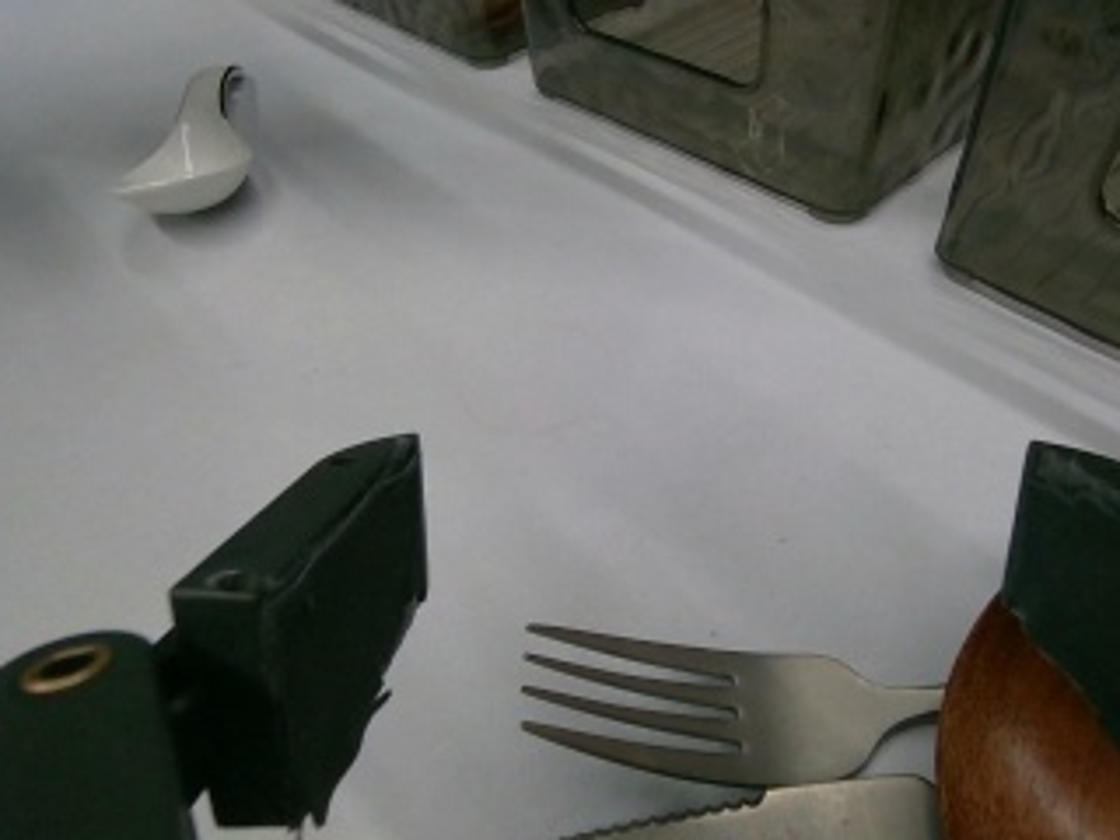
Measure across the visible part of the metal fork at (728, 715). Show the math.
Actual size ≈ 2.3 cm
Endpoints: (721, 783), (736, 651)
Apparent size = √((736 - 721)² + (783 - 651)²) = 133 px
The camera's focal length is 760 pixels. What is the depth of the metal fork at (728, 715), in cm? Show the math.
Distance from the camera = focal length · actual size / apparent size = 760 · 2.3 / 133 = 13.1 cm
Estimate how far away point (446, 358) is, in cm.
20.1
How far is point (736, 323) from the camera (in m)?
0.202
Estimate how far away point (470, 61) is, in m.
0.318
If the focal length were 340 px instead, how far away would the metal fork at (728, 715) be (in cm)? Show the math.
Distance from the camera = focal length · actual size / apparent size = 340 · 2.3 / 133 = 5.9 cm
